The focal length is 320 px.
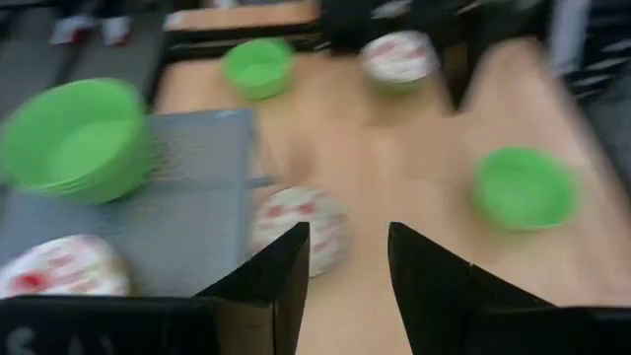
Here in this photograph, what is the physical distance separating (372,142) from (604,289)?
0.350 m

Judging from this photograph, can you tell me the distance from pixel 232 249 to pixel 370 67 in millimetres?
399

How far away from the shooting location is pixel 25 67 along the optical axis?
2030mm

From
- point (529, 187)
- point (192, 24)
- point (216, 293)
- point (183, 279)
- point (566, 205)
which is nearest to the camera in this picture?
point (216, 293)

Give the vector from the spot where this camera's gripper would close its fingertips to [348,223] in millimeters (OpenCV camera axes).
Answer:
(32, 40, 338)

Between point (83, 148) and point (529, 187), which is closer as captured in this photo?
point (83, 148)

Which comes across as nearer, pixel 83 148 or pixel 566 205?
pixel 83 148

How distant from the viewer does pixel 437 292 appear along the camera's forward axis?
0.069m

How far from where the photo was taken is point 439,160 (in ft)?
1.614

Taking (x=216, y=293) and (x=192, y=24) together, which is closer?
(x=216, y=293)

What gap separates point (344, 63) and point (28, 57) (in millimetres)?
2517

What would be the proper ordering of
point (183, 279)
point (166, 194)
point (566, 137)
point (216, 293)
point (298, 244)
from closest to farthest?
point (216, 293) → point (298, 244) → point (183, 279) → point (166, 194) → point (566, 137)

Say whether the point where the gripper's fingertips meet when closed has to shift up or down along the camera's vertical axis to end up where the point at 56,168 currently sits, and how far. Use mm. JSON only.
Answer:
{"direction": "up", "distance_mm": 32}

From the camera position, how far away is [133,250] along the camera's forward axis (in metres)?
0.279

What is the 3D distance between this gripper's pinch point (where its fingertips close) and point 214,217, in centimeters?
21.1

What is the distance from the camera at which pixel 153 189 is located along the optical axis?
31.1 cm

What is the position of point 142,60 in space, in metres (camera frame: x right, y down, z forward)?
(-1.118, -0.768, 2.013)

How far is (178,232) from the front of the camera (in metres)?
0.286

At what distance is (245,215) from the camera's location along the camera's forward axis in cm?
29.2

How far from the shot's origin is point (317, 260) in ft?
1.340

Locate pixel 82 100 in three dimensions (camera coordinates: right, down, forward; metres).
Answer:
(-0.238, -0.082, 0.319)

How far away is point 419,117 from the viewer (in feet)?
1.768

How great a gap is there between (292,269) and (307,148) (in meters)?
0.454

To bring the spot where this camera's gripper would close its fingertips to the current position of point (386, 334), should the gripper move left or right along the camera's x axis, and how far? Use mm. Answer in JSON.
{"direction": "right", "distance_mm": 70}

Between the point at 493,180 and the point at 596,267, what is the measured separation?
0.158m

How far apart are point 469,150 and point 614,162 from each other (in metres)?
0.206

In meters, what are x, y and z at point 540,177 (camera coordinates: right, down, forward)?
(0.314, -0.006, 0.447)
